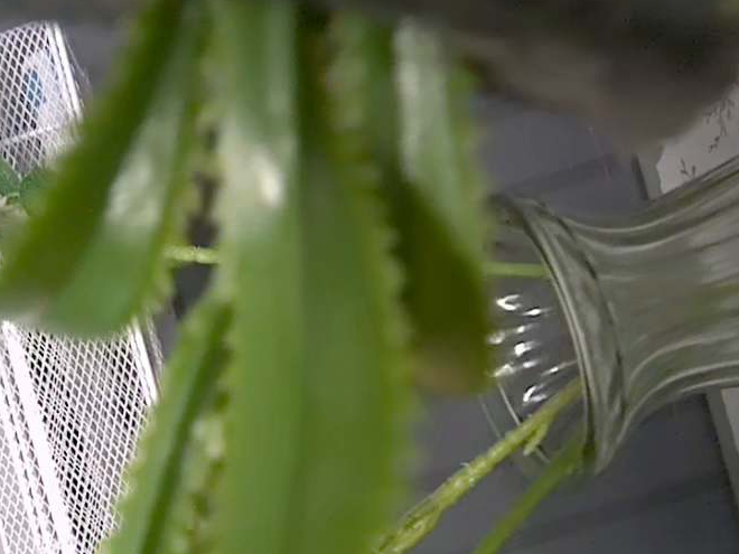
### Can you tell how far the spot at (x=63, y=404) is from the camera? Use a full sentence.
Looking through the camera, the spot at (x=63, y=404) is about 0.475 meters away.

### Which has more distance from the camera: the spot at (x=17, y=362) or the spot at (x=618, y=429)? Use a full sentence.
Of the spot at (x=618, y=429) and the spot at (x=17, y=362), the more remote from the camera is the spot at (x=17, y=362).

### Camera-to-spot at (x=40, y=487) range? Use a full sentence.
The spot at (x=40, y=487) appears at a camera distance of 0.469 meters.

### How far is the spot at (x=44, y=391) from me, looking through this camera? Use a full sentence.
Judging by eye, the spot at (x=44, y=391) is 0.475 meters from the camera.

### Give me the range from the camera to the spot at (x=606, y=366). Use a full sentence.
Judging by eye, the spot at (x=606, y=366) is 0.233 meters from the camera.

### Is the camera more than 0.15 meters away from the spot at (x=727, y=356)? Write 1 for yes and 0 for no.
1

